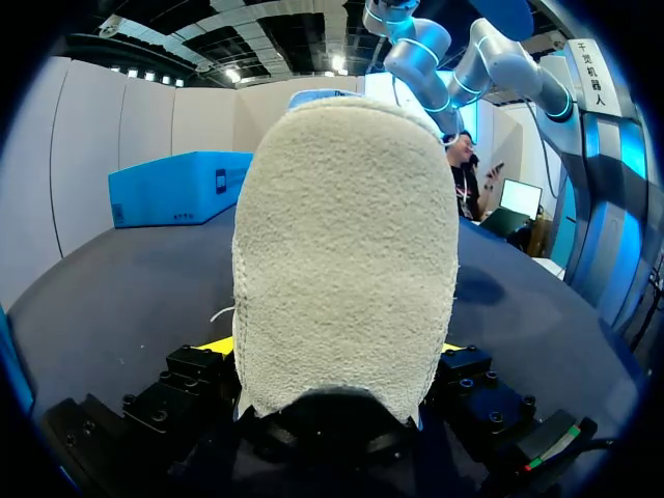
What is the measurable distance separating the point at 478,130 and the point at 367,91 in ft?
4.197

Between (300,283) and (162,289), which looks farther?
(162,289)

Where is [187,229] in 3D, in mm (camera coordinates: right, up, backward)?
(-262, 45, -340)

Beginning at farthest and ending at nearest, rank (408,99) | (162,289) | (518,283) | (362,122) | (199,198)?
(408,99) → (199,198) → (518,283) → (162,289) → (362,122)

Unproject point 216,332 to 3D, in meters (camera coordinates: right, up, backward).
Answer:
(-0.082, -0.057, -0.136)

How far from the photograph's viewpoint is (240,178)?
55.4cm

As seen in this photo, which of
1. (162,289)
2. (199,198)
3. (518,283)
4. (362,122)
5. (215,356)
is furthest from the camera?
(199,198)

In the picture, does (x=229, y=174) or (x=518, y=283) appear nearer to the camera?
(x=518, y=283)

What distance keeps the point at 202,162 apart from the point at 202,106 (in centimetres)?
243.4

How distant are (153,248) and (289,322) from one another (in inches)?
13.31

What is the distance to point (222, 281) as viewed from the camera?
0.199m

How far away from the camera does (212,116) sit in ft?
6.287

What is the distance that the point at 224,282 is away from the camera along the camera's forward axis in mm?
198

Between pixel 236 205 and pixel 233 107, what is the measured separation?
96.53 inches

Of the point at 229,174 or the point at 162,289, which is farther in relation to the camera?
the point at 229,174

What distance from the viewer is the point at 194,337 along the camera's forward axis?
0.127m

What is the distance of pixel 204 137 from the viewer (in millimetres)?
1968

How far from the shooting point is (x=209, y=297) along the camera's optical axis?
0.173m

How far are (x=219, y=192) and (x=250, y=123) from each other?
2.313 meters

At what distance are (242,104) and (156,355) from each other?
9.413 ft

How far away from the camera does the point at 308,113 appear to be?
48mm

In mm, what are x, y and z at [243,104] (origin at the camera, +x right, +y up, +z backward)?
(-1048, 1814, -2050)

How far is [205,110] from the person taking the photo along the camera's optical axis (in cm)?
183.2
